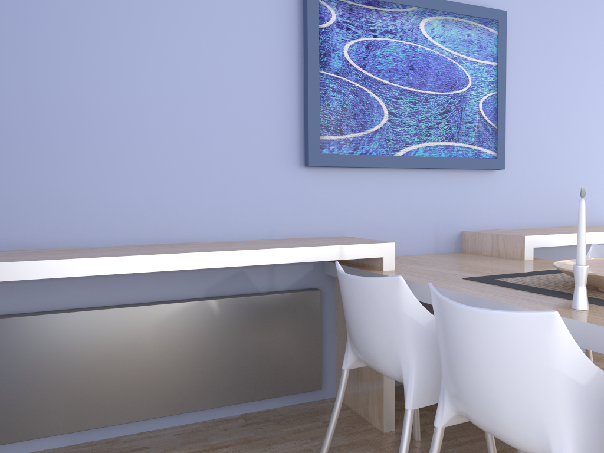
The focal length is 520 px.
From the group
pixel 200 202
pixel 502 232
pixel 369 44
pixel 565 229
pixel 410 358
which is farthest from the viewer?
pixel 565 229

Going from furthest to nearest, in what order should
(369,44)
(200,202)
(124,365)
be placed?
(369,44) > (200,202) > (124,365)

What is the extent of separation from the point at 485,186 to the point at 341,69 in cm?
115

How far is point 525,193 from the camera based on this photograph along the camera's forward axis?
3201 millimetres

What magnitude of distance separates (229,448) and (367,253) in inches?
39.3

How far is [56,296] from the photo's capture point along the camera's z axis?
2.17 metres

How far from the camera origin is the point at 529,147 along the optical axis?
10.5 feet

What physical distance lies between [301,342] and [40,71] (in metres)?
1.65

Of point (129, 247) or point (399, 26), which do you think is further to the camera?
point (399, 26)

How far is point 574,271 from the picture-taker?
4.81ft

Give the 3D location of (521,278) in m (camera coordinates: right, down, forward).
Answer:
(0.84, 0.20, 2.01)

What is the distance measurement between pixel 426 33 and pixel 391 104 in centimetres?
44

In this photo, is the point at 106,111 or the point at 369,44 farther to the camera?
the point at 369,44

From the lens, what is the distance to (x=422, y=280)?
2003mm

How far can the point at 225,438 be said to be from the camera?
2269 millimetres

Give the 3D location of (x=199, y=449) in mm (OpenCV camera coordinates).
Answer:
(-424, 926, 2169)

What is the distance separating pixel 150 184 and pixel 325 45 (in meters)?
1.07

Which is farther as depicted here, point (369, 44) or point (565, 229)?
point (565, 229)

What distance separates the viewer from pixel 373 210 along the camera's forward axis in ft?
9.09

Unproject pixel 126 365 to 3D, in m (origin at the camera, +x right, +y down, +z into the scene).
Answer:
(-0.75, 0.59, 2.22)

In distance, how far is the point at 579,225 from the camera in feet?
4.77

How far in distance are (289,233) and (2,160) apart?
1.27m

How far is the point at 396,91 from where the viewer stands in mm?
2714
